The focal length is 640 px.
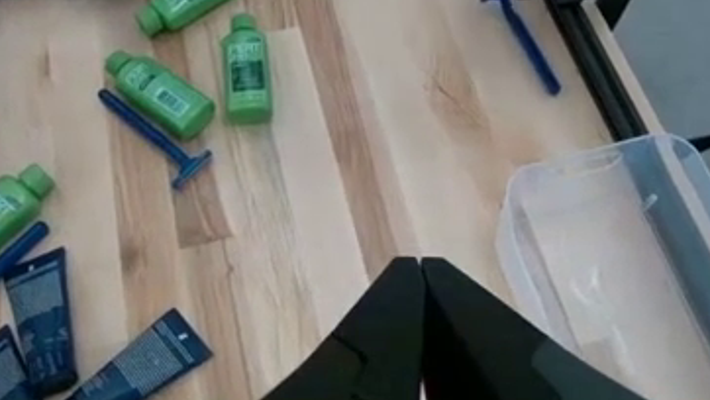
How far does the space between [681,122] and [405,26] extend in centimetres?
126.8

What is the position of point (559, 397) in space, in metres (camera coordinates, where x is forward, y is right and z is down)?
(0.061, 0.020, 0.019)

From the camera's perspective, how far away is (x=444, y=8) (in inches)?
22.96

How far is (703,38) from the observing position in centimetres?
169.5

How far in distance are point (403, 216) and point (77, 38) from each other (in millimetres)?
331

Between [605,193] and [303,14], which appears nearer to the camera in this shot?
[605,193]

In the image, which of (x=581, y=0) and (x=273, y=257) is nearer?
(x=273, y=257)

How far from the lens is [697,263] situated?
1.513ft

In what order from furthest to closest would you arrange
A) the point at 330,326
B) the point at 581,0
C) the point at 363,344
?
the point at 581,0 → the point at 330,326 → the point at 363,344

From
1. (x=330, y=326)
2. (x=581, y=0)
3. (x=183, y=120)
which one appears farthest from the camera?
(x=581, y=0)

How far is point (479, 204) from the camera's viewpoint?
50.3 cm

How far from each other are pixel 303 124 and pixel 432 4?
173 mm

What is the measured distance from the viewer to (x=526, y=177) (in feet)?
1.570

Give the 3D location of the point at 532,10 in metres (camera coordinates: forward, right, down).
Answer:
(0.582, 0.165, -0.176)

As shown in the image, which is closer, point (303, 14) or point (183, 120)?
point (183, 120)

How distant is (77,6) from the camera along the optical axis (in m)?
0.576

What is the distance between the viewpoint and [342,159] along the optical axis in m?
0.517

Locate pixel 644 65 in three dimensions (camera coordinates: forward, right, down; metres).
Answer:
(1.651, 0.761, -0.354)

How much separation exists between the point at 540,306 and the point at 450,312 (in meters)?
0.382

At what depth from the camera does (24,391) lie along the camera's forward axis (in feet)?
1.387

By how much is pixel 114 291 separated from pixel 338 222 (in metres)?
0.172

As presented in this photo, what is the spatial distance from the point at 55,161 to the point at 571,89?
0.434 m

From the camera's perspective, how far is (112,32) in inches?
22.21
